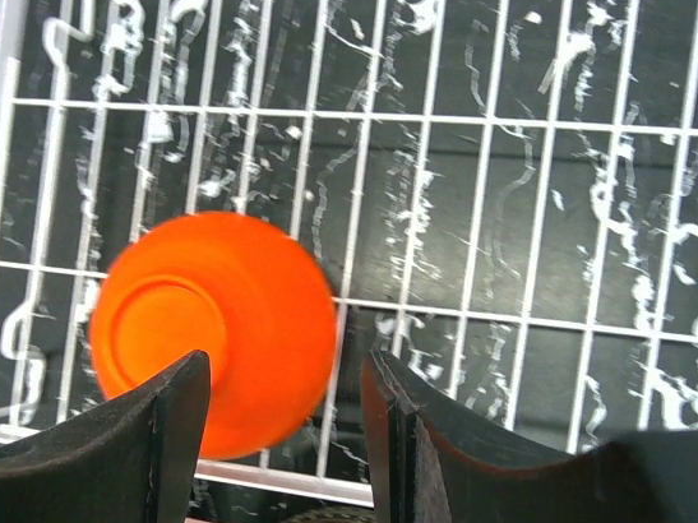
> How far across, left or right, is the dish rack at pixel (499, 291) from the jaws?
right by 106 mm
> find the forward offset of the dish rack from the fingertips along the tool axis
84 mm
